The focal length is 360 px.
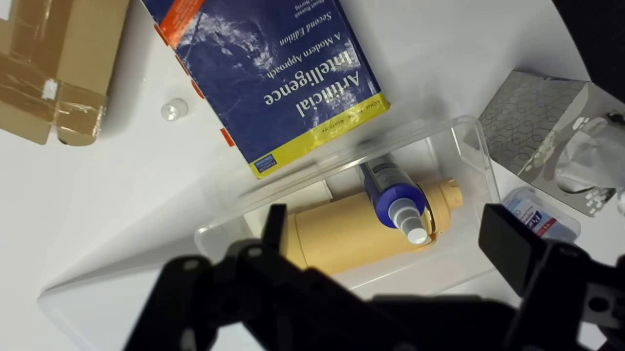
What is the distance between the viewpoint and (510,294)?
1.910ft

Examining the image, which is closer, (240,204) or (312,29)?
(312,29)

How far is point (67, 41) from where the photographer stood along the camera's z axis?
363 millimetres

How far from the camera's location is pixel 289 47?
394 millimetres

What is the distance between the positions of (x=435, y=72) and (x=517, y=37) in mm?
104

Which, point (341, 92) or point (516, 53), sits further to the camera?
point (516, 53)

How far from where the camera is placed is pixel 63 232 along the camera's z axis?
0.50m

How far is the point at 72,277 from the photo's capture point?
529 mm

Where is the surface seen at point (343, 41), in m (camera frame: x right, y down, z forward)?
(0.030, -0.150, 0.395)

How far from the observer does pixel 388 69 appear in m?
0.45

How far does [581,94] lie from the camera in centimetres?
34.3

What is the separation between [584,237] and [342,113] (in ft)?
1.44

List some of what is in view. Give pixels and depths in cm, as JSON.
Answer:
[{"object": "blue bottle", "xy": [390, 192], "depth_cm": 34.3}, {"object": "sanitizer bottle", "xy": [542, 215], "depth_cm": 45.2}]

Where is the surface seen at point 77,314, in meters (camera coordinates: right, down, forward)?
(-0.340, 0.197, 0.512)

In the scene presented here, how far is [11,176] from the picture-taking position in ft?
1.54

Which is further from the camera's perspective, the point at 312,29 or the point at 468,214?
the point at 468,214

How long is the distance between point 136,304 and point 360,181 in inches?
12.92

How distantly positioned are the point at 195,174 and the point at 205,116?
8.2cm
